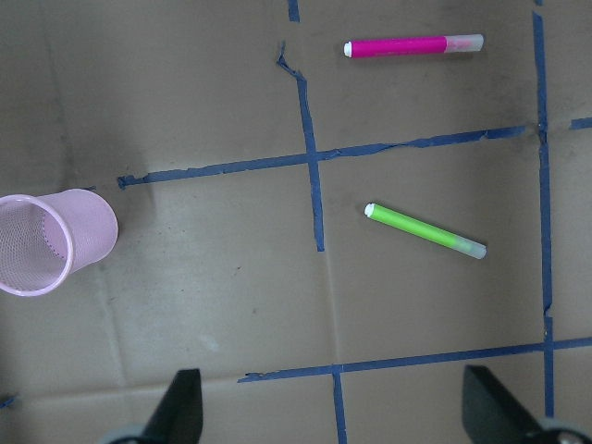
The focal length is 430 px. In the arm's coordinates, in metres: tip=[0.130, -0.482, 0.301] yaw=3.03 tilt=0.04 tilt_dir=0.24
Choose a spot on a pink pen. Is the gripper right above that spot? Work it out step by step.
Pink pen: pixel (440, 43)
Going straight down, the gripper lands at: (319, 246)
Offset right in the picture: about 0.120 m
Offset up in the picture: about 0.202 m
Picture right, in the arm's axes = (cos(yaw), sin(yaw)) = (cos(3.03), sin(3.03)) = (-0.994, 0.111)
Picture up, in the arm's axes = (-sin(yaw), cos(yaw)) = (-0.111, -0.994)
Move = offset right * picture right + offset up * picture up = 0.120 * (-0.994, 0.111) + 0.202 * (-0.111, -0.994) = (-0.142, -0.187) m
New position = tip + move = (0.130, -0.482) + (-0.142, -0.187) = (-0.012, -0.669) m
Distance to move = sqrt((-0.142)^2 + (-0.187)^2) = 0.235 m
Lined up (within 0.02 m)? 0.235 >= 0.02, so no
